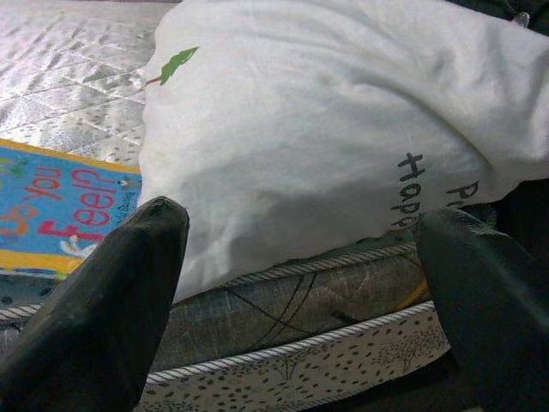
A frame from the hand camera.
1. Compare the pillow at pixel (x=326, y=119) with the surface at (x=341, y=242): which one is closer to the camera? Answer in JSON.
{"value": "pillow at pixel (x=326, y=119)"}
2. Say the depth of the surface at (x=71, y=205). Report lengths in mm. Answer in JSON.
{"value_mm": 309}
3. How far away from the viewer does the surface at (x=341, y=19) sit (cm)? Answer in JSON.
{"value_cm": 27.9}
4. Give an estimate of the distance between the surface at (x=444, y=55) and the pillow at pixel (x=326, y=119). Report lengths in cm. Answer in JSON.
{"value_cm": 10.2}
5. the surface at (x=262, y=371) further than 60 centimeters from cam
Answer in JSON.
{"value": false}
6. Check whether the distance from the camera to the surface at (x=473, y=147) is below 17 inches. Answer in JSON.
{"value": true}
